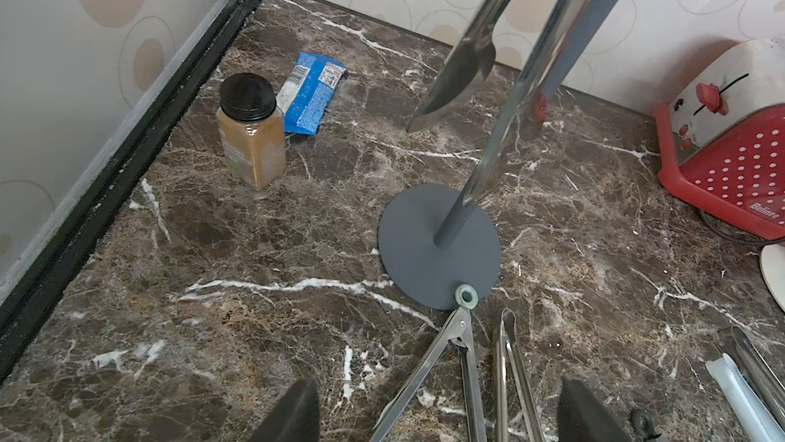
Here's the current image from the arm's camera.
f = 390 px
If the gripper moves 500 mm in the direction it points, is it still short of the spice jar, or not? True or false?
False
If the gripper moves 560 mm in the direction it points, is it still short of the blue wrapper, or not? True or false?
False
In which direction and by how much should the end effector translate sideways to align with the spice jar, in mm?
left: 155
